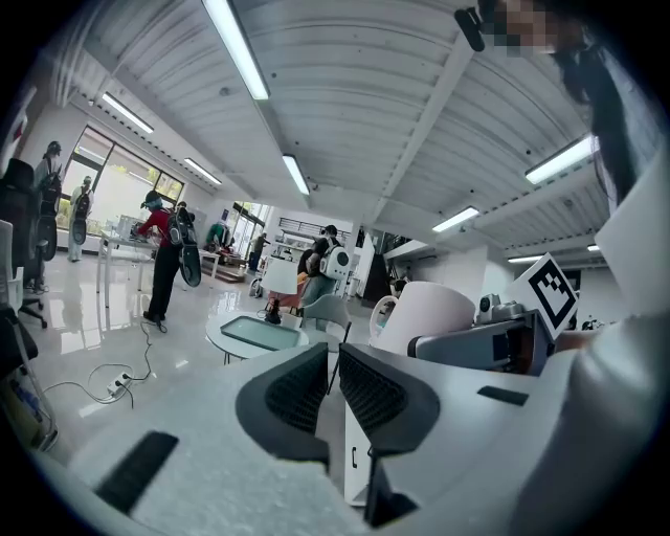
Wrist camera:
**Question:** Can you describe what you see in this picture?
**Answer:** My gripper is in the foreground of a bright indoor workspace with a shiny floor, tables, chairs, ceiling strip lights and several people in the background.

**Question:** between pixel (x=387, y=150) and pixel (x=304, y=184) which is further from camera
**Answer:** pixel (x=304, y=184)

**Question:** please estimate depth for the cup at pixel (x=427, y=311)
Report lengths in centimeters.
**Answer:** 12

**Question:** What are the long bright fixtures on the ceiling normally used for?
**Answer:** Lighting the room

**Question:** Estimate the true distance between pixel (x=304, y=184) and the cup at pixel (x=427, y=311). Report lengths in centimeters.
**Answer:** 317

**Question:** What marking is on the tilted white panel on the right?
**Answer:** It has a black and white square pattern, like a fiducial marker.

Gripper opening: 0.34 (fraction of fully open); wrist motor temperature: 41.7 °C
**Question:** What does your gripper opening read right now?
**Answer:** My gripper opening reads 0.34 as a fraction of fully open.

